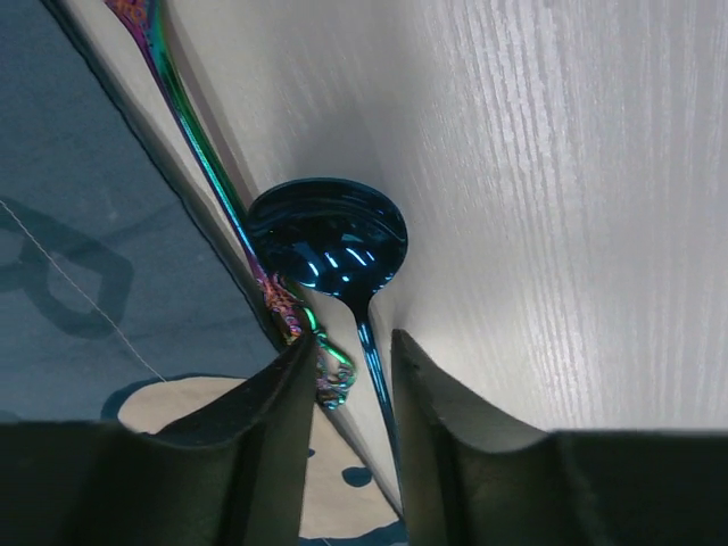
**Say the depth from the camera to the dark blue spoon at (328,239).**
about 118mm

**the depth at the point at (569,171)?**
about 115mm

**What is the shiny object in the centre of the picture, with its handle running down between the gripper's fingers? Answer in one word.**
Spoon

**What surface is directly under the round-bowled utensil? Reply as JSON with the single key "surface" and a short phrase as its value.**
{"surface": "white wood-grained surface"}

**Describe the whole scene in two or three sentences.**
A black two-fingered gripper is positioned over a shiny dark blue spoon or small ladle lying on a pale, wood-grained surface. Beside it lies a slim, rainbow-coloured metallic utensil with an ornate end. A blue-grey cloth or mat with a cream patterned area covers the left side.

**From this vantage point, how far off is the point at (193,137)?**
about 110mm

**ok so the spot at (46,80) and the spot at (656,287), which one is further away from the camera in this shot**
the spot at (656,287)

